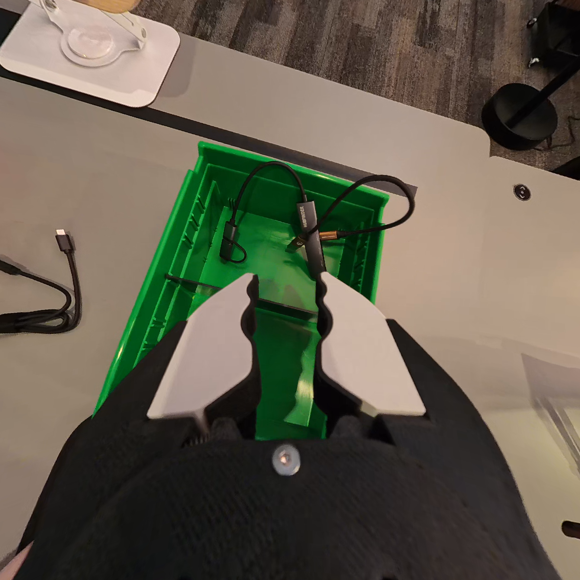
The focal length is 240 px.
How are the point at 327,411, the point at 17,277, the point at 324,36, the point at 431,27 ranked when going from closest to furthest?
the point at 327,411, the point at 17,277, the point at 324,36, the point at 431,27

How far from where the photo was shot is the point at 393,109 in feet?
1.379

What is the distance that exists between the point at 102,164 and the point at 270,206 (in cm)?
24.8

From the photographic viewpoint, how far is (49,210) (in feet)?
1.059

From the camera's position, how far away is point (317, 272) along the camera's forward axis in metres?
0.326

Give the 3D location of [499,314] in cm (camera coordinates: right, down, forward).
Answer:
(34.3, 3.9, 39.8)

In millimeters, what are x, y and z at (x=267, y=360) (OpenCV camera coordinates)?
(-29, 91, 313)

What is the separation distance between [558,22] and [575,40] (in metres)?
0.152

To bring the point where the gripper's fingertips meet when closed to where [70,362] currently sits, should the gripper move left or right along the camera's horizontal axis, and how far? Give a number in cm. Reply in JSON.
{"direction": "left", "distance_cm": 26.0}

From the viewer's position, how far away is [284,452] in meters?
0.052

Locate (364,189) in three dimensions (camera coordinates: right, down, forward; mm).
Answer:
(81, -110, 265)

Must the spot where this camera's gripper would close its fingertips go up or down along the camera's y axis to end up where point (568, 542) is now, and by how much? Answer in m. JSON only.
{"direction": "down", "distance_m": 0.360}

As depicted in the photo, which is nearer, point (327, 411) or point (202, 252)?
point (327, 411)

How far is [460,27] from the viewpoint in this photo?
1.514 m

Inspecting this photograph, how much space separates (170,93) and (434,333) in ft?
1.766

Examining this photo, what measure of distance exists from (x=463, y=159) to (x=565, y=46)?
203.5cm

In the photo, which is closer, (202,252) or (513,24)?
(202,252)

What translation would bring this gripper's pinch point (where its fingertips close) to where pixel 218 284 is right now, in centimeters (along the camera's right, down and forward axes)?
(-9.4, 0.0, 18.1)

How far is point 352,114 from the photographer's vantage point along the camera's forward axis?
409 mm

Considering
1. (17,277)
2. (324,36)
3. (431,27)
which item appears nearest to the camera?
(17,277)

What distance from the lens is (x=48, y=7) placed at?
1.182 feet

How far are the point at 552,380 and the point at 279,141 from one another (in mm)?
573

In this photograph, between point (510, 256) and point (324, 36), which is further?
point (324, 36)

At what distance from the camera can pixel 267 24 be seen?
1.362 metres

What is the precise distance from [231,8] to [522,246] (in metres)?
1.912

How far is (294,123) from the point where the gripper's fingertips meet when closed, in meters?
0.361

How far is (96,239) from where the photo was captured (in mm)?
322
